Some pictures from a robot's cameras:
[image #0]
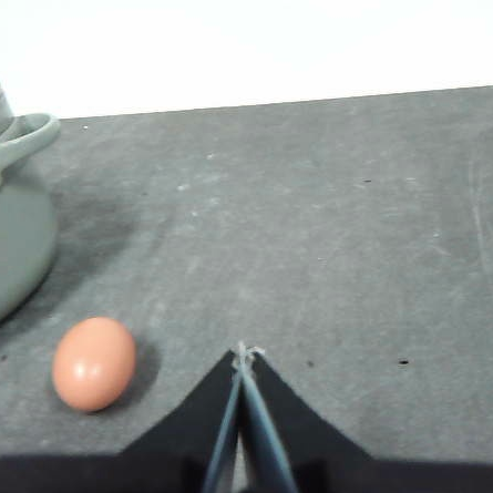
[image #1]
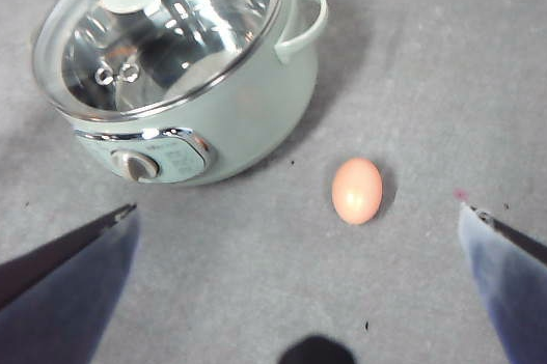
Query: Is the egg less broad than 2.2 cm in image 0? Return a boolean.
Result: False
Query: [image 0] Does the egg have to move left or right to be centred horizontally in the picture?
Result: right
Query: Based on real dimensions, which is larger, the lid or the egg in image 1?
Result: lid
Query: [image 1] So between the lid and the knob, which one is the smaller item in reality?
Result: knob
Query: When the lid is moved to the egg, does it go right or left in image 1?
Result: right
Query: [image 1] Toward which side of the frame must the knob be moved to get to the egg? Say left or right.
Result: right
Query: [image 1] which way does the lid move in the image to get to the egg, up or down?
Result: down
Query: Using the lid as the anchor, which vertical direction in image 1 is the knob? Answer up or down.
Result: down
